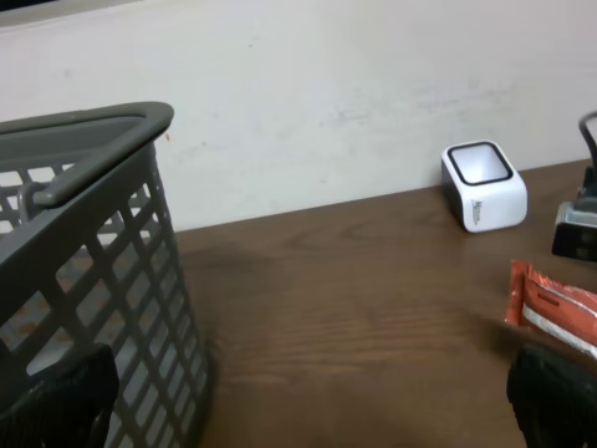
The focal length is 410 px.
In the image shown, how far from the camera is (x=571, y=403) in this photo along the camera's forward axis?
7.4cm

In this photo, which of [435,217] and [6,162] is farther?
[435,217]

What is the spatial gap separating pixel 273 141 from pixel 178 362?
0.41m

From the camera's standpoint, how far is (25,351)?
0.18 metres

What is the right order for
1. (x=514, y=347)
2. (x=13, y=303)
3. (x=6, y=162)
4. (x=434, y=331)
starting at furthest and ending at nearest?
(x=434, y=331) → (x=514, y=347) → (x=6, y=162) → (x=13, y=303)

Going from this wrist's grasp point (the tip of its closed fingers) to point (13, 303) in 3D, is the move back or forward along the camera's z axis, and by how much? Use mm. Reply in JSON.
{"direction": "forward", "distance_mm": 71}

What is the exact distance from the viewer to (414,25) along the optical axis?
1.860 ft

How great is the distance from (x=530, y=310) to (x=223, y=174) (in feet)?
1.66

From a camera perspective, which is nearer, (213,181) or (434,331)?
(434,331)

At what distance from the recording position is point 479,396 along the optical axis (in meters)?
0.35

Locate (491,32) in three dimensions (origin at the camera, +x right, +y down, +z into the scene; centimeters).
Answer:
(28.0, -27.6, 57.2)

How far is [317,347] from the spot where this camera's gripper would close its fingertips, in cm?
35.3

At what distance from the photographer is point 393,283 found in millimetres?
499

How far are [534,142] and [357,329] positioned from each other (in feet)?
1.51

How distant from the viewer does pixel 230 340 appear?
1.533 ft

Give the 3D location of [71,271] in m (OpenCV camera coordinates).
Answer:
(-0.120, 0.025, 0.216)

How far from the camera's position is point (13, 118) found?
625mm

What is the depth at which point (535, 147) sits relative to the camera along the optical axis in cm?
65.7

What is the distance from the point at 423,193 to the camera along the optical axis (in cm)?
67.1

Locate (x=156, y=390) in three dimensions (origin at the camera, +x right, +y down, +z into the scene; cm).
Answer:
(-9.9, 11.6, 28.3)

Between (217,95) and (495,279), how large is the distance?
0.46 metres

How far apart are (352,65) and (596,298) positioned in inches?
17.93

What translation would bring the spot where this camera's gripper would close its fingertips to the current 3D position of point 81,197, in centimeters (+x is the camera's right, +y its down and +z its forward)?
(-10.8, -4.7, 10.4)

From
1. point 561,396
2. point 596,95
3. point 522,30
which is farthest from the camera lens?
point 596,95

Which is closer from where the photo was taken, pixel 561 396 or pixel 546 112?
pixel 561 396

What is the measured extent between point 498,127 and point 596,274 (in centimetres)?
29.0

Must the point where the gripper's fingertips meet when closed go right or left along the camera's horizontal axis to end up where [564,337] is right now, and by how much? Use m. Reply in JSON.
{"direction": "right", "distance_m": 0.173}
